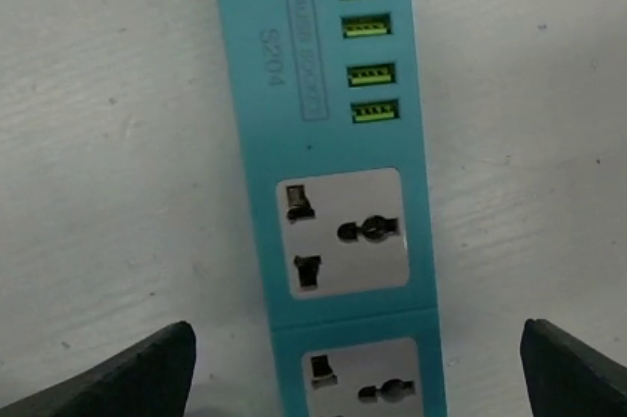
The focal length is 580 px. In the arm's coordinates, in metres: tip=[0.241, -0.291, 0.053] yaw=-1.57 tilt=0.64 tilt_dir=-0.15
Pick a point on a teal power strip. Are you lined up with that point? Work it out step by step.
Teal power strip: pixel (338, 201)
Going straight down, the gripper lands at: (355, 311)
Offset right in the picture ≈ -0.005 m
Offset up in the picture ≈ 0.031 m
Picture right, in the arm's axes = (cos(yaw), sin(yaw)) = (cos(-1.57), sin(-1.57)) = (0.001, -1.000)
Picture up, in the arm's axes = (-sin(yaw), cos(yaw)) = (1.000, 0.001)
Move = offset right * picture right + offset up * picture up = -0.005 * (0.001, -1.000) + 0.031 * (1.000, 0.001) = (0.031, 0.005) m
Goal = tip + move = (0.241, -0.291) + (0.031, 0.005) = (0.272, -0.286) m
Distance to move = sqrt(0.031^2 + 0.005^2) = 0.031 m
Lined up (within 0.02 m)? 0.031 >= 0.02, so no
